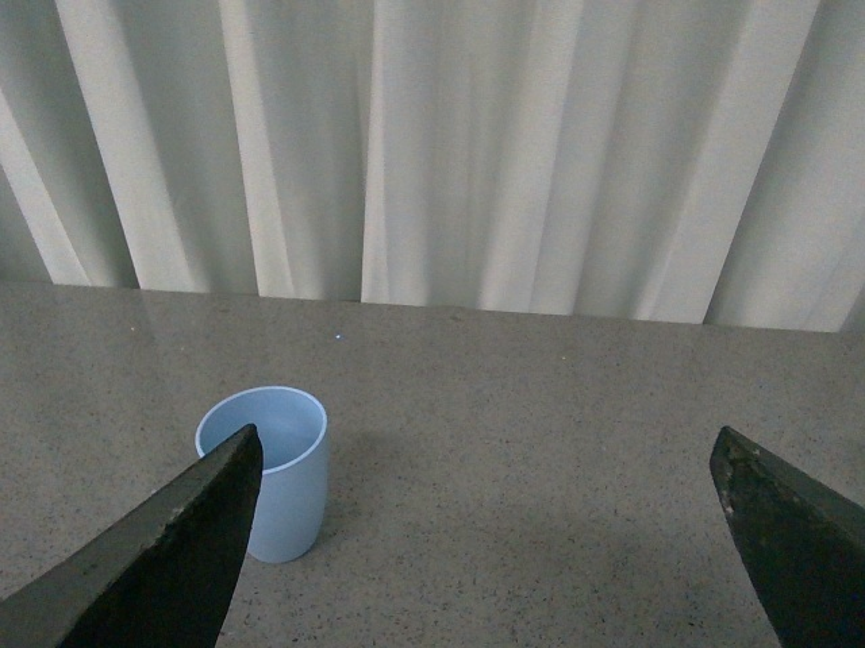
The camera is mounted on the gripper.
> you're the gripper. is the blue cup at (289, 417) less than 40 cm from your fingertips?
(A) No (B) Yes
B
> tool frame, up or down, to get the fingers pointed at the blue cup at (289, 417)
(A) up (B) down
B
